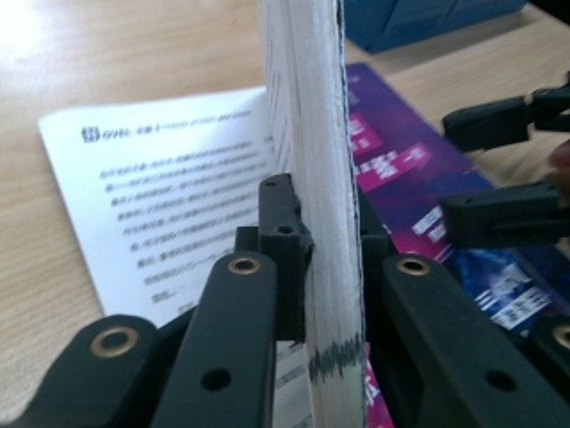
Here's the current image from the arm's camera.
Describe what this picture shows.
A black gripper holds a thick stack of bound pages upright over a wooden table, with a printed page and a purple and pink cover behind it, part of a blue object at the top and other black gripper-like parts at the right.
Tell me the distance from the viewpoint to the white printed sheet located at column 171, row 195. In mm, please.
153 mm
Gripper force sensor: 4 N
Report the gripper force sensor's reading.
The gripper force sensor reads 4 N.
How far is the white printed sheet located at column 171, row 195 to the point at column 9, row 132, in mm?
70 mm
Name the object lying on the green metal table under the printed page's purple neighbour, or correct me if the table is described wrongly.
The table is light brown and looks wooden.
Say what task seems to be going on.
The gripper seems to be handling a book or a thick stack of pages.
